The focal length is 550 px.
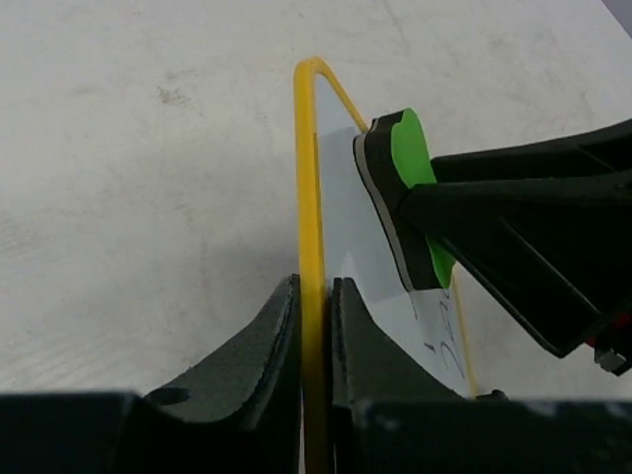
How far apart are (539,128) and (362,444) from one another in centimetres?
51.7

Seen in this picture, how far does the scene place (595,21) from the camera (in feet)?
2.125

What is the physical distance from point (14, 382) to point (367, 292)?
0.535 feet

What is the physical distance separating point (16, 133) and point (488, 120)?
0.355 m

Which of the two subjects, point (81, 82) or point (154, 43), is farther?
point (154, 43)

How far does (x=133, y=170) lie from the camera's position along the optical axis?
30.4cm

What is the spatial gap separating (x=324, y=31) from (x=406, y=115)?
0.244 metres

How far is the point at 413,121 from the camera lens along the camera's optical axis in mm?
213

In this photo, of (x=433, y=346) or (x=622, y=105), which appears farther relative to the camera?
(x=622, y=105)

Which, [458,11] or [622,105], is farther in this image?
[622,105]

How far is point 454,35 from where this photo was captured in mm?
497

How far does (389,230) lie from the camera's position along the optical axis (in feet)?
0.705

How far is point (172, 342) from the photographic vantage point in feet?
0.900

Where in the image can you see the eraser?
(408, 159)

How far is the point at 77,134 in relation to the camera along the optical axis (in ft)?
0.981

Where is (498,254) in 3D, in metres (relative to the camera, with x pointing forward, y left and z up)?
(0.197, -0.067, -0.006)

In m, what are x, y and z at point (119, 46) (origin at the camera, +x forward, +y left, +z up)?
(0.334, 0.119, 0.115)

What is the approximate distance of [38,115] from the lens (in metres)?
0.294
